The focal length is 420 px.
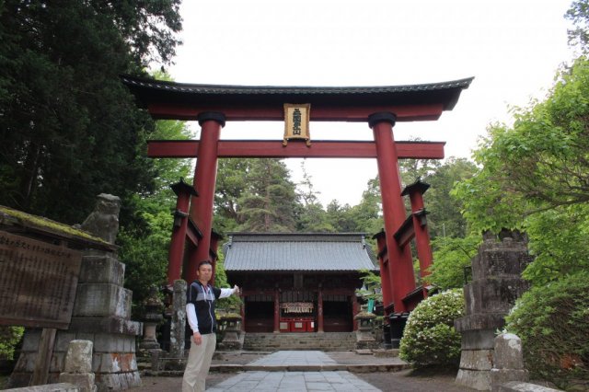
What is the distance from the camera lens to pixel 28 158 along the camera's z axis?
9.12 meters

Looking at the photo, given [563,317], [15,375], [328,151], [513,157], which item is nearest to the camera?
[563,317]

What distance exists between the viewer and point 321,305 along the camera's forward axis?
1001 inches

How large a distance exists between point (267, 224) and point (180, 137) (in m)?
20.9

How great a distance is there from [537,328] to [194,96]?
13047 millimetres

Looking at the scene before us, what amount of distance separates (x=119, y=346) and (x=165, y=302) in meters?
5.55

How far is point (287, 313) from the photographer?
2683 centimetres

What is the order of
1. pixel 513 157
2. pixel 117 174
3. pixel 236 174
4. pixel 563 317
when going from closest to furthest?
pixel 563 317 → pixel 513 157 → pixel 117 174 → pixel 236 174

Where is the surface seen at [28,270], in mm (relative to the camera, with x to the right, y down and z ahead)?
(-3239, 904, 5160)

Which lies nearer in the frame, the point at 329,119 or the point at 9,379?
the point at 9,379

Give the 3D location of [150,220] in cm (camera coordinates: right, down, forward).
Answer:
(-555, 94, 1630)

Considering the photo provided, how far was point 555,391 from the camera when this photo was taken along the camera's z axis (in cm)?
276

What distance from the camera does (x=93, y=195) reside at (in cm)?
929

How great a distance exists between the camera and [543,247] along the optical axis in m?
5.44

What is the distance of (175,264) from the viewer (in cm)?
1166

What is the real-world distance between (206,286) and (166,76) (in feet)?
63.3

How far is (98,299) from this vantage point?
19.8ft

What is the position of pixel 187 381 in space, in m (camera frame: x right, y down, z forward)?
(-1.13, 1.95, 4.46)

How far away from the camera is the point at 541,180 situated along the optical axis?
16.0 feet

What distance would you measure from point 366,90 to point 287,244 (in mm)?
17254

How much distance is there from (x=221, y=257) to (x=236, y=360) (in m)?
8.74

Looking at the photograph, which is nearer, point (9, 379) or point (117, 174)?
point (9, 379)

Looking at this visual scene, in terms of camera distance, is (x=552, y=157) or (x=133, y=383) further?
(x=133, y=383)
